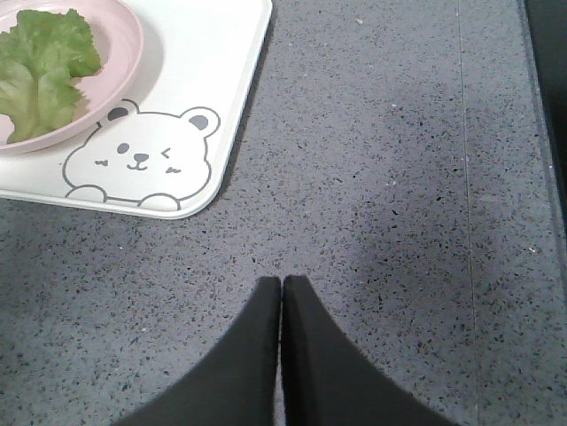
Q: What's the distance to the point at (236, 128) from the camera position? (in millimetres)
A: 339
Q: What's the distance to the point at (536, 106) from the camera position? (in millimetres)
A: 349
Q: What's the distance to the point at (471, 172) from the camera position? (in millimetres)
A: 319
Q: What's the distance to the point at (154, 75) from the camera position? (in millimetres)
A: 388
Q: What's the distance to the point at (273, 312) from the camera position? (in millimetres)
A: 95
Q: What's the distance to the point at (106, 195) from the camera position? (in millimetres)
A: 322
